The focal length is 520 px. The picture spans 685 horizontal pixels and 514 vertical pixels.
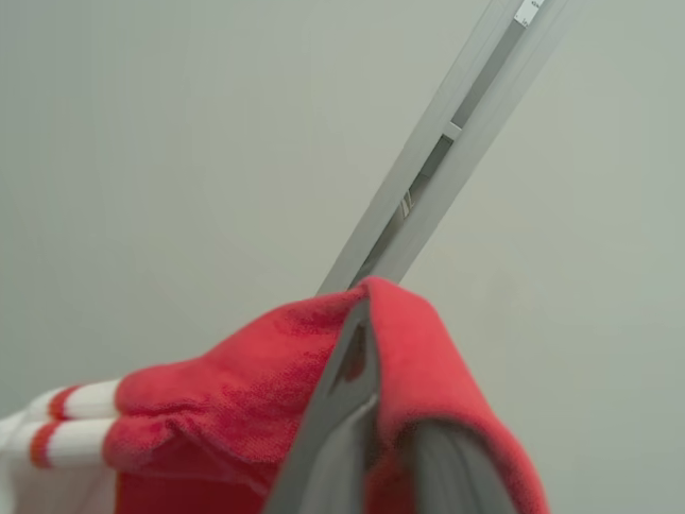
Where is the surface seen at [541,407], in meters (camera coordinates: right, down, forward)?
(0.293, 0.222, 0.743)

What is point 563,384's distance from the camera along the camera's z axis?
2.407 feet

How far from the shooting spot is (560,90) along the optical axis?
23.21 inches

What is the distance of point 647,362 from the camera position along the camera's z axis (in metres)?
0.73

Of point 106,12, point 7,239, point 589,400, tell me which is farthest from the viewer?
point 589,400

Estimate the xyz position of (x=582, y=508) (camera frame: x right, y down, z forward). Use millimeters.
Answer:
(400, 419, 827)

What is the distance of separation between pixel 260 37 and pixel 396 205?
236 millimetres

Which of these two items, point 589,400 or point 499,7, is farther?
point 589,400

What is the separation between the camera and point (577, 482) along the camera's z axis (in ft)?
2.64

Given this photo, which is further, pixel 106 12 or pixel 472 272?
pixel 472 272

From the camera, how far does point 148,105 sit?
0.55m

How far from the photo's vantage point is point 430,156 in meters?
0.61

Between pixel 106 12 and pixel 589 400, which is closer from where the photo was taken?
pixel 106 12

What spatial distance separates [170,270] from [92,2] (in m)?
0.28

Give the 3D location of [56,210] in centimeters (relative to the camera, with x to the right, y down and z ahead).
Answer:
(-31.1, -5.0, 58.0)

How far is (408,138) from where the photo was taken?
599 mm

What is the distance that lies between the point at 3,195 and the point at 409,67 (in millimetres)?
458

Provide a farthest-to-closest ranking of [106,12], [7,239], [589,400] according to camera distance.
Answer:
[589,400] → [7,239] → [106,12]

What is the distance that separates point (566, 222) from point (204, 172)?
1.454 ft

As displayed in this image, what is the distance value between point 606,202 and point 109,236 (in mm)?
600

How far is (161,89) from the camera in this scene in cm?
55.0

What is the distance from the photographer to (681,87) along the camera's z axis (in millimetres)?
602

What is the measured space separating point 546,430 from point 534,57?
52.8 centimetres
